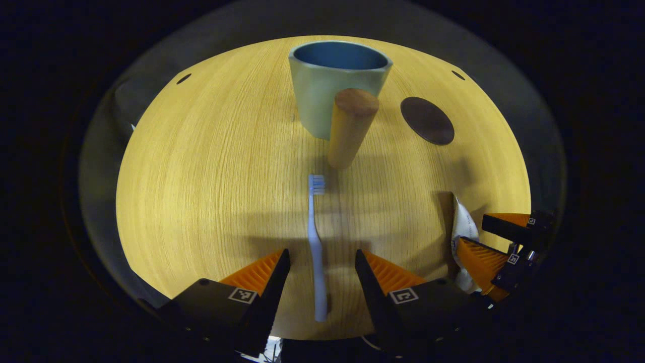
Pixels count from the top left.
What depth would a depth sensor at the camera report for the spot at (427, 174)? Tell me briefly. Somewhere near 15.6 centimetres.
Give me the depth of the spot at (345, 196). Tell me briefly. Estimated at 14.9 centimetres.
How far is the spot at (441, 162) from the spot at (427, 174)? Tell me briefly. ~3.4 centimetres
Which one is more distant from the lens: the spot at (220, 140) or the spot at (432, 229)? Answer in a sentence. It's the spot at (220, 140).
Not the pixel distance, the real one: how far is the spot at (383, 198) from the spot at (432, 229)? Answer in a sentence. It's about 7.4 centimetres.
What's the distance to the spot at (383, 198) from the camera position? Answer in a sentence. I'd estimate 14.9 centimetres.
